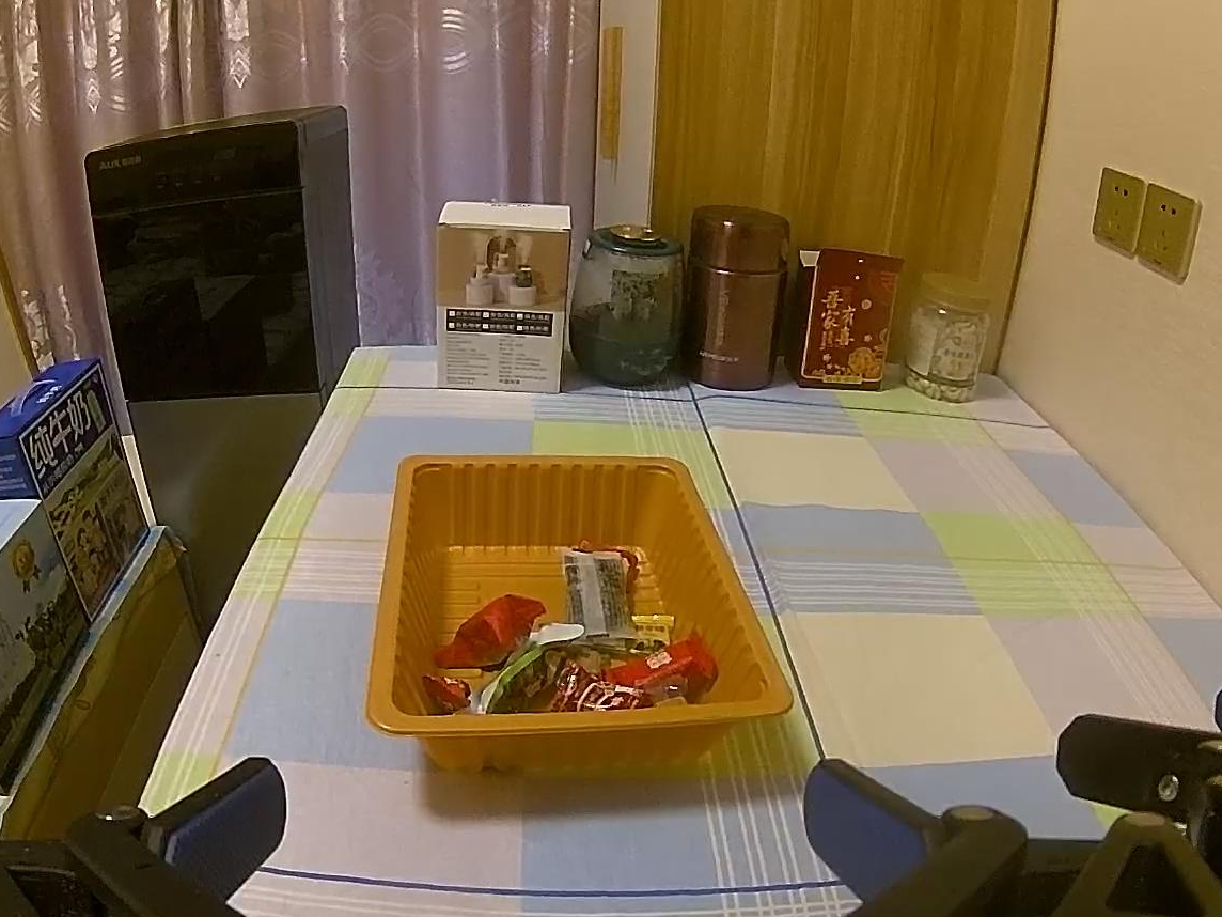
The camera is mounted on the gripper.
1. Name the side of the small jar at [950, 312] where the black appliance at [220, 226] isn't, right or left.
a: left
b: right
b
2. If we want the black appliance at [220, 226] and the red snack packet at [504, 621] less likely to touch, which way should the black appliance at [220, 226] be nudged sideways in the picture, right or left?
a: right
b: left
b
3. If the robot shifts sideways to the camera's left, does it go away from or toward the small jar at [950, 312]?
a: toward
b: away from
b
